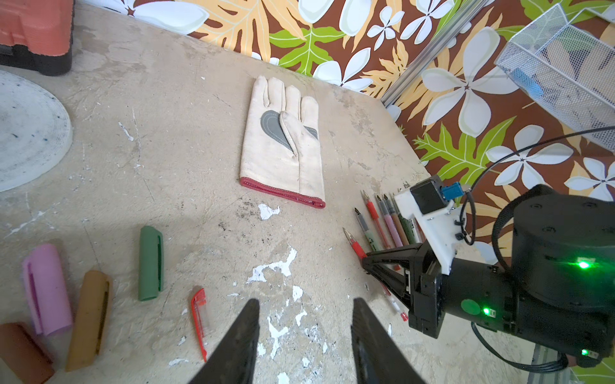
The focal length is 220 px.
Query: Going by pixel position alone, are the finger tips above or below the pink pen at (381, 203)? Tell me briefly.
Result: The finger tips appear below the pink pen at (381, 203) in the photo.
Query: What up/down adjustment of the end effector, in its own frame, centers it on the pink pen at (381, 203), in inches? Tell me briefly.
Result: The gripper should go 4.6 in down.
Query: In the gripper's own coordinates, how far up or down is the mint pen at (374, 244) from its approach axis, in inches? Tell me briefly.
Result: It's 5.3 in down.
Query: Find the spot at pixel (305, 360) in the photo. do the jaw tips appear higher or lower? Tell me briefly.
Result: The jaw tips are higher in the photo.
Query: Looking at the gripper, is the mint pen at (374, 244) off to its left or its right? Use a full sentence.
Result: To bring the tool in line with the mint pen at (374, 244), nudge it right.
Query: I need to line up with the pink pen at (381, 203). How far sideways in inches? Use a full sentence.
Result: The lateral shift required before the jaws line up with the pink pen at (381, 203) is 5.8 in to the right.
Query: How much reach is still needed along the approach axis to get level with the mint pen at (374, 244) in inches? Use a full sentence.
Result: Moving straight along its axis, the tool tip reaches the level of the mint pen at (374, 244) after 8.0 in.
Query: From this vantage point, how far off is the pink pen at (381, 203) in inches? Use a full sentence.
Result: Seen from the camera, the pink pen at (381, 203) lies at a depth of 16.1 in.
